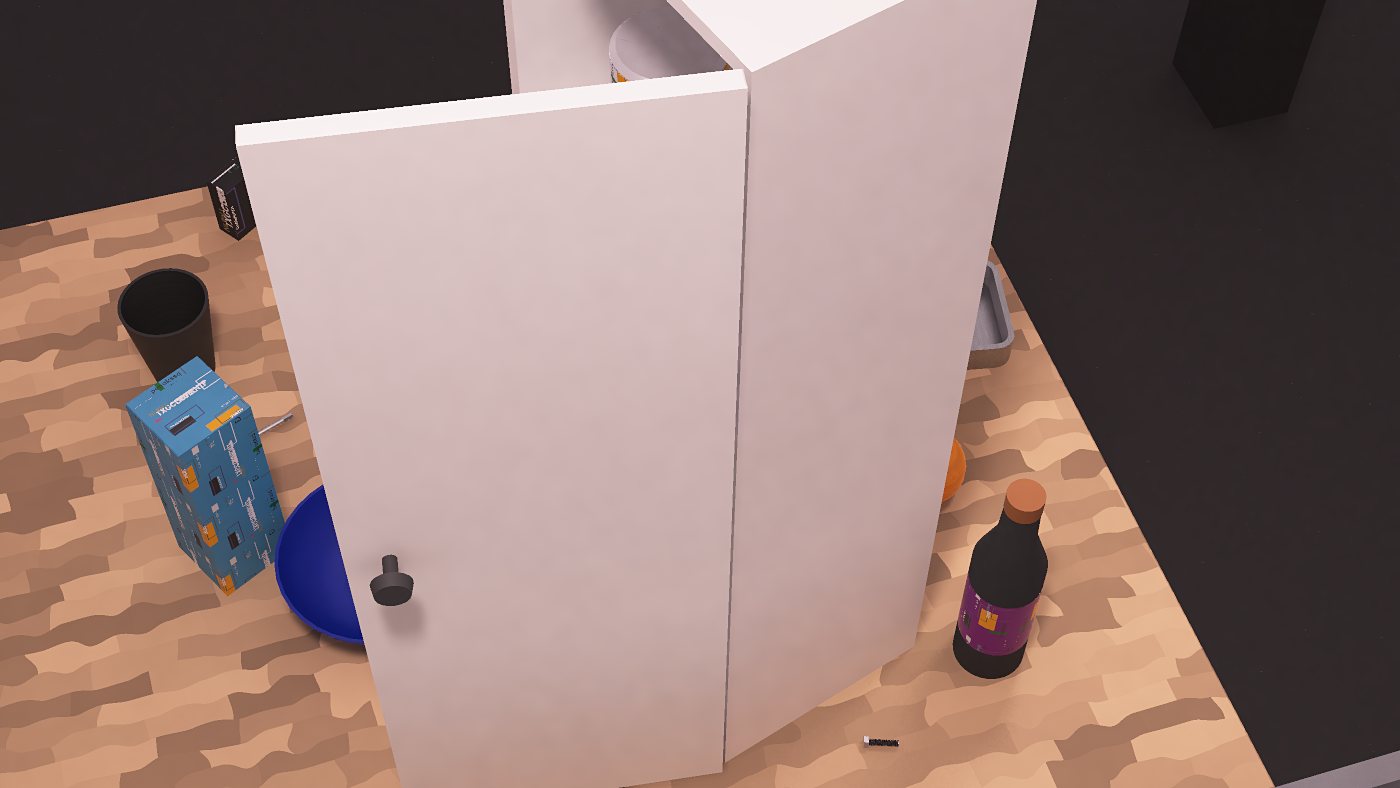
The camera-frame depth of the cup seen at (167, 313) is 1.81 meters.
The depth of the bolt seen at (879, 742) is 1.60 meters.
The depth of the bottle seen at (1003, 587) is 1.53 meters.
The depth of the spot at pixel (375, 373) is 1.11 meters.
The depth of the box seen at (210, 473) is 1.56 meters.
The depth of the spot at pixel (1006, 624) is 1.57 meters.
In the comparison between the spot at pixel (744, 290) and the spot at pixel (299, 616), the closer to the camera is the spot at pixel (744, 290).
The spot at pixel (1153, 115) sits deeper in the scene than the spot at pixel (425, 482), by 2.04 meters.
